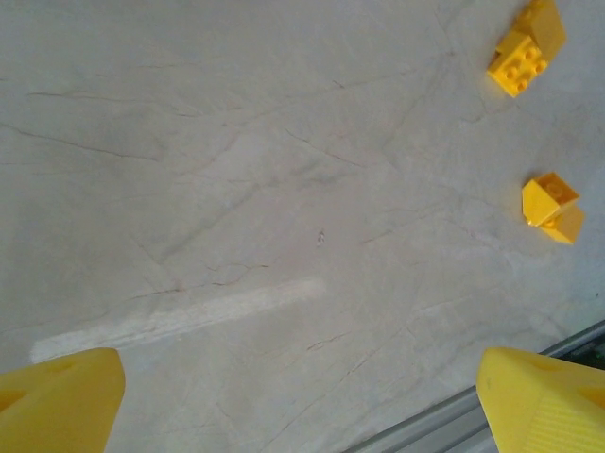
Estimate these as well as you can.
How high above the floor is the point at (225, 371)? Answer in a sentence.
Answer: It's 0.0 cm up.
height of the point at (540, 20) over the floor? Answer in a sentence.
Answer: Its height is 1.5 cm.
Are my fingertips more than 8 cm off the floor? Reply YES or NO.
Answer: YES
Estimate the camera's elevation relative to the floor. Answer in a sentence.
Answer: It's 19.1 cm up.
